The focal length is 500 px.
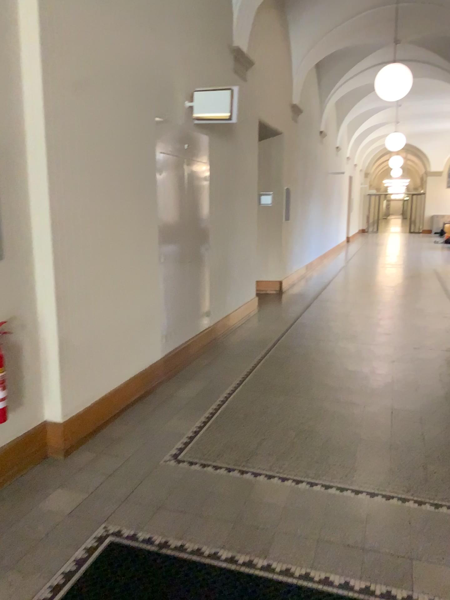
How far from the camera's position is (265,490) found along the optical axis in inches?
106

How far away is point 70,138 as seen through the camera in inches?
119

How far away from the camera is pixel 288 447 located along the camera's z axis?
3.18m

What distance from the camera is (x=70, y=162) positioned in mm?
3041

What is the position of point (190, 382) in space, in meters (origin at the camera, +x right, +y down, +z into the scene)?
(-0.30, 0.78, 4.39)

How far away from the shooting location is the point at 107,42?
3.26 meters

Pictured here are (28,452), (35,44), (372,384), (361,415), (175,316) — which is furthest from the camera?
(175,316)

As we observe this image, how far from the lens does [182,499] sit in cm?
260

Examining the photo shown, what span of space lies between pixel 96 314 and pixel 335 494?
1.87m

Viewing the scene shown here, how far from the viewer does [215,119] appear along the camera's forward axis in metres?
4.49

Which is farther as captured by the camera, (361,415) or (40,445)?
(361,415)

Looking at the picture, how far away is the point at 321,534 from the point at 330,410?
1.48 meters

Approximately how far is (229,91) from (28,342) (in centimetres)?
292

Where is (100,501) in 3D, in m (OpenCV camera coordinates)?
(-0.63, 1.07, 2.58)

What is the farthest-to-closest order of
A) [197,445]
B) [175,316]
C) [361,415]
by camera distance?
[175,316] > [361,415] > [197,445]

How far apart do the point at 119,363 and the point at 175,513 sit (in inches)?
57.6

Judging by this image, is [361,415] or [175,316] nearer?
[361,415]

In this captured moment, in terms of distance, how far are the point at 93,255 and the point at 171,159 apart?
1.41 meters

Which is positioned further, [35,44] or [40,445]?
[40,445]

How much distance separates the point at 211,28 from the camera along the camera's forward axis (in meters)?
4.94

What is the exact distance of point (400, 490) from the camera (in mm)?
2686

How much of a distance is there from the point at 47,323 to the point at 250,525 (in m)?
1.60

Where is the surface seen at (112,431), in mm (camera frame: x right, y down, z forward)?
(-757, 936, 3404)
